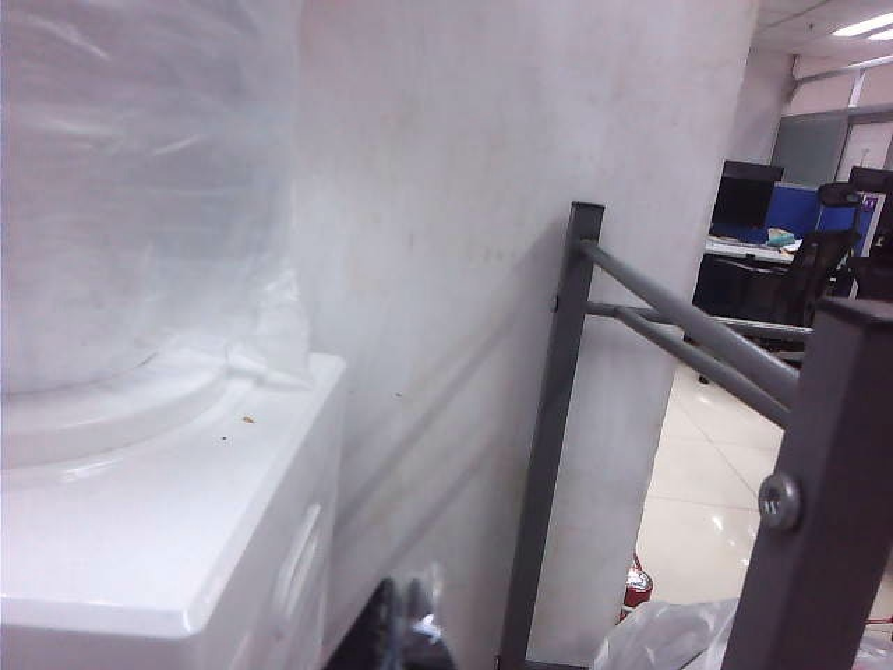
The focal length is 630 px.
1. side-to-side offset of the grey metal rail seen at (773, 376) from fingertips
Right by 9.2 centimetres.
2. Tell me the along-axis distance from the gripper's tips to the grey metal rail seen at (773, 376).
7.9 centimetres.
